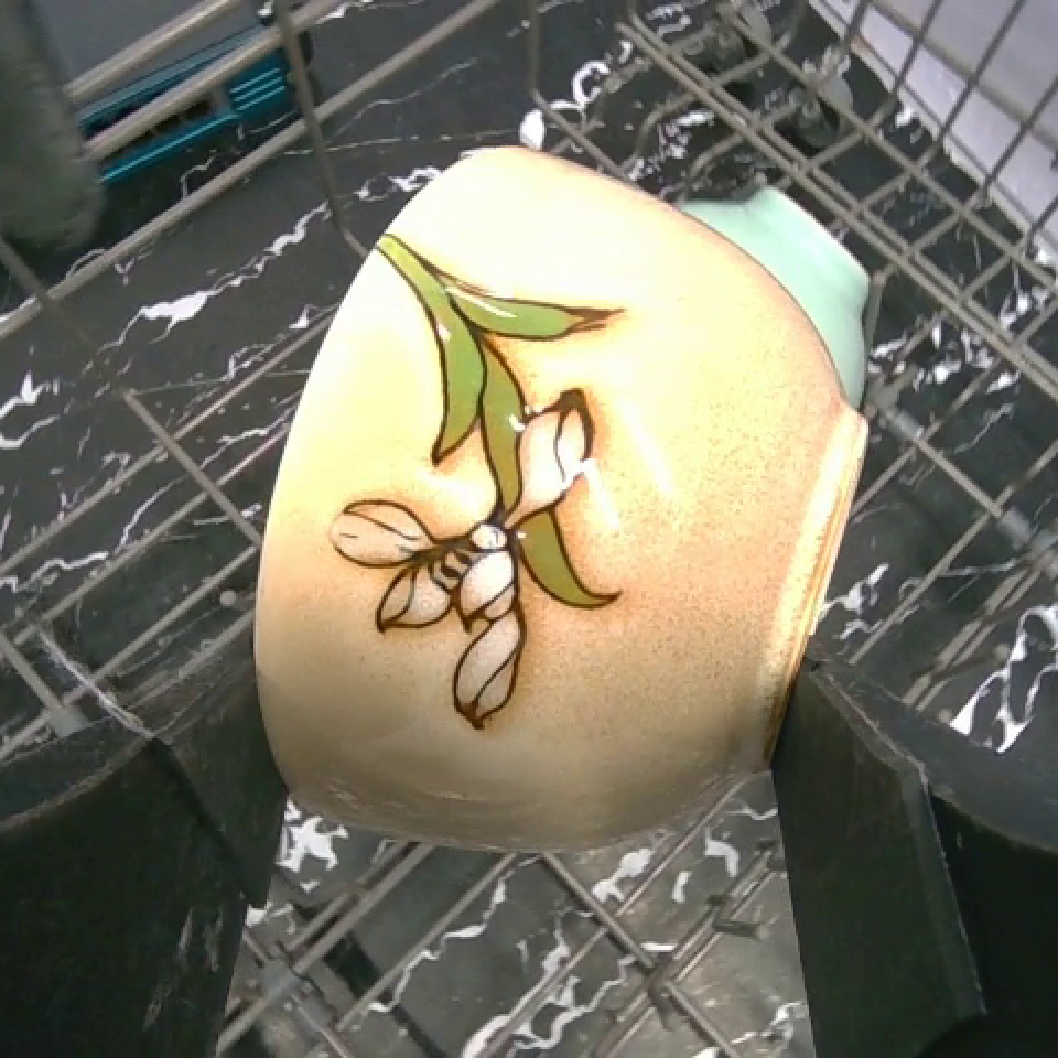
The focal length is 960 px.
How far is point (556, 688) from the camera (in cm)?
11.6
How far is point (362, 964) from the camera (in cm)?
34.4
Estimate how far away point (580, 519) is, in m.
0.112
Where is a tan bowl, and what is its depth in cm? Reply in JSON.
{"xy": [567, 472], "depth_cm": 11.2}
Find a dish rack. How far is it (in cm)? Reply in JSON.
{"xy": [730, 98], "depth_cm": 47.0}
